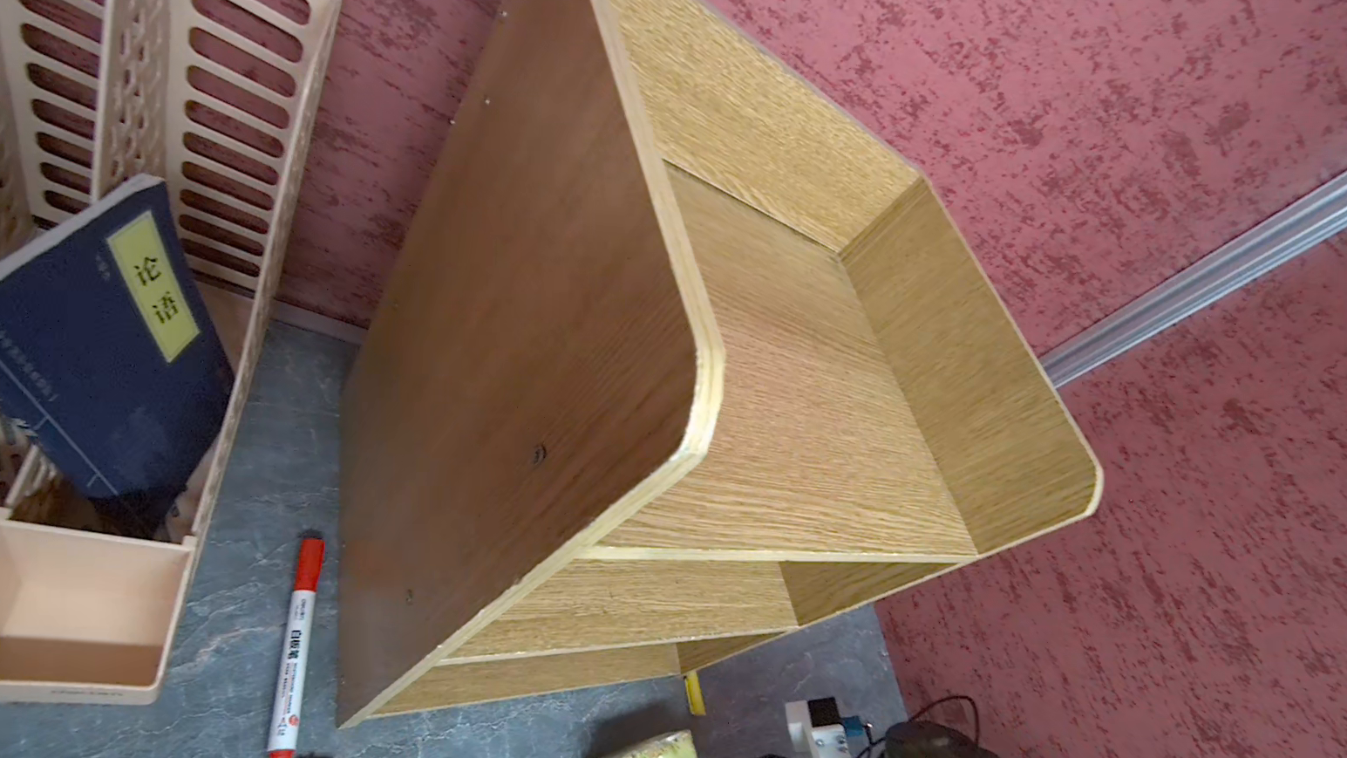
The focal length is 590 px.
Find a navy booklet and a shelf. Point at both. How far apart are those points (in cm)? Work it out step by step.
Navy booklet: pixel (86, 353), depth ≈ 32.5 cm
Shelf: pixel (557, 335), depth ≈ 21.3 cm
Difference in the image plane ≈ 27.3 cm
Depth difference = 32.5 - 21.3 = 11.2 cm
Straight-line distance = sqrt(difference in the image plane^2 + depth difference^2) = sqrt(27.3^2 + 11.2^2) = 29.5 cm
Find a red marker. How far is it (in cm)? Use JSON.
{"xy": [295, 643], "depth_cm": 41.1}
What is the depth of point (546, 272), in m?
0.226
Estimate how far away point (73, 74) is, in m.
0.364
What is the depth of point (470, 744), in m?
0.460
